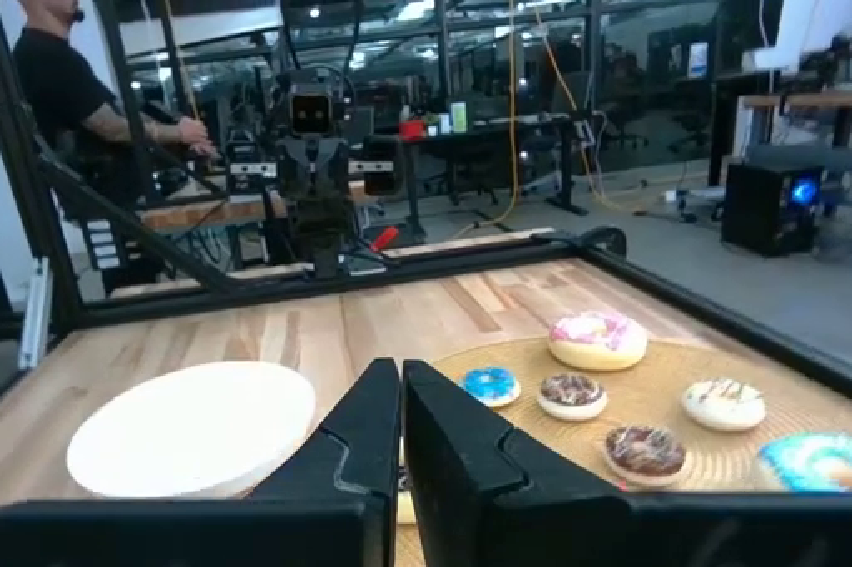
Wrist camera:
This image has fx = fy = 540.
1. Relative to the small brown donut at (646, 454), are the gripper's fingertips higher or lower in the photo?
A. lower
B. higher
B
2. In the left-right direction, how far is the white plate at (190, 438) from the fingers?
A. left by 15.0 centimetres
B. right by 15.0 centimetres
A
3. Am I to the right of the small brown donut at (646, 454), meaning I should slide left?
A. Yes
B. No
B
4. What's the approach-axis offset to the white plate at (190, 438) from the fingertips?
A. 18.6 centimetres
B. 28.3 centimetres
B
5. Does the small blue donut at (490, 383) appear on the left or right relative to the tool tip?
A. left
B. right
B
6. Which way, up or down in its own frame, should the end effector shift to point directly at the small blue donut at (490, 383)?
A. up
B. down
B
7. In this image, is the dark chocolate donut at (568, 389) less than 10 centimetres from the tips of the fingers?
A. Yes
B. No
B
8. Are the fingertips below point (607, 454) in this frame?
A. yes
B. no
B
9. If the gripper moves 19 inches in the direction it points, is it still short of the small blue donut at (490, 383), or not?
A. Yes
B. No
B
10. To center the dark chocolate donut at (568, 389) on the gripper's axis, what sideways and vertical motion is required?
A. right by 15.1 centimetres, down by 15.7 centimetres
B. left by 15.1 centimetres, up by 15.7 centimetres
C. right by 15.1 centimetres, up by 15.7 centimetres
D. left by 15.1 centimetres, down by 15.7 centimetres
A
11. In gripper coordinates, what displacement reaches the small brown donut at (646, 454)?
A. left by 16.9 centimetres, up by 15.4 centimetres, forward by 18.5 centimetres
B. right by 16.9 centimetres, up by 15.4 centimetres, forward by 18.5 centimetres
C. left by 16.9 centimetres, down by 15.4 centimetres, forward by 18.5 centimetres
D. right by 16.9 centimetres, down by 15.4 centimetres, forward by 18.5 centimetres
D
